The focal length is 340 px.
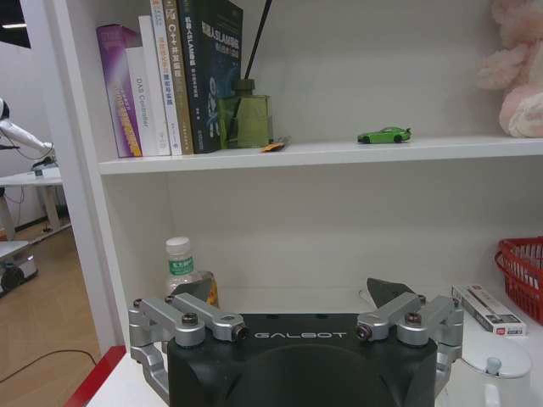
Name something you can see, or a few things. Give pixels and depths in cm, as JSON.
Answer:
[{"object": "green toy car", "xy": [383, 135], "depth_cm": 52.4}]

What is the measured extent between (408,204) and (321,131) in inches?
9.66

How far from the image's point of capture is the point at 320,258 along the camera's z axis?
0.772 meters

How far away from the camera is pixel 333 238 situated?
0.756 m

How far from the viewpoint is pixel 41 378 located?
5.260ft

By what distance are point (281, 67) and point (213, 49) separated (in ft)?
0.540

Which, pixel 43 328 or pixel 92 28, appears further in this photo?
pixel 43 328

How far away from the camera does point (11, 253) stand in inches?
97.84

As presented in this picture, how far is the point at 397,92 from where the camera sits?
661 millimetres

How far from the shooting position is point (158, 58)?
20.06 inches

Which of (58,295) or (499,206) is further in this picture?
(58,295)

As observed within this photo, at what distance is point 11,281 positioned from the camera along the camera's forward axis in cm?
245.6

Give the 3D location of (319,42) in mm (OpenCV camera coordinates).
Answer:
(90, -323, 650)

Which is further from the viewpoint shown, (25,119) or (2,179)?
(25,119)

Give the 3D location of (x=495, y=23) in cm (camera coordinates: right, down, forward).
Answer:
(41.1, -34.2, 61.3)

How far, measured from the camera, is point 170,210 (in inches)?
30.37

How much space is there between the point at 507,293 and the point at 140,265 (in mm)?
750

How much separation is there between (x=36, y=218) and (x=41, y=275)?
1.671 m
